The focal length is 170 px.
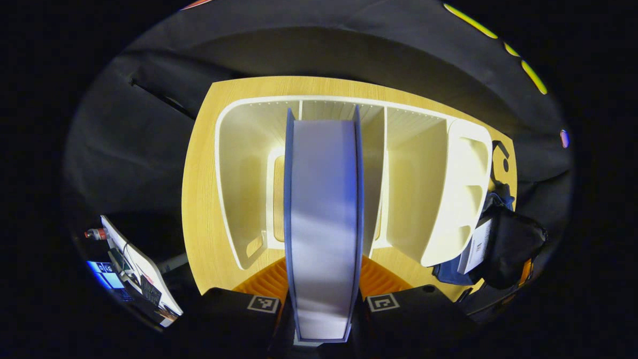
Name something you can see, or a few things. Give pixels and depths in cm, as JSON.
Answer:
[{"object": "bookshelf", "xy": [411, 202], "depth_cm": 21.8}, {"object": "light wood-grain table", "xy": [202, 202], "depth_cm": 28.8}, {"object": "book", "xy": [323, 223], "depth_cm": 9.2}]

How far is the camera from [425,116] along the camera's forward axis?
13.8 cm

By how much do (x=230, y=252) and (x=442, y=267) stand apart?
49.6 centimetres

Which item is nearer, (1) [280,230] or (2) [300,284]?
(2) [300,284]

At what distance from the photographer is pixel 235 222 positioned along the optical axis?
0.563 feet

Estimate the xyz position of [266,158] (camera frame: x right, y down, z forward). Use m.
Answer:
(-0.091, -0.042, 0.281)

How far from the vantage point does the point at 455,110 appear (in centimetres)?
32.0

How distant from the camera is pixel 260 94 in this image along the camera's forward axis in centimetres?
30.7

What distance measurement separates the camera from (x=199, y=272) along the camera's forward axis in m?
0.272

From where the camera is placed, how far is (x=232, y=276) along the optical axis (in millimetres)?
281

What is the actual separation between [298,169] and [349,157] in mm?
31

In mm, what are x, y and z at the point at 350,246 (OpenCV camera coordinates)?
(18, 44, 89)

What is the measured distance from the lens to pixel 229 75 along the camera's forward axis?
299mm

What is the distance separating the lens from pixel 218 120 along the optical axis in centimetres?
13.0

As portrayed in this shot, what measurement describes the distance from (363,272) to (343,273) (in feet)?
0.077

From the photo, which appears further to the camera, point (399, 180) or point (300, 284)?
point (399, 180)

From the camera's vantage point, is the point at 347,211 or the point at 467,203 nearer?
the point at 347,211

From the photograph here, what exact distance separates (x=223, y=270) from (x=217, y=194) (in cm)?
19.5
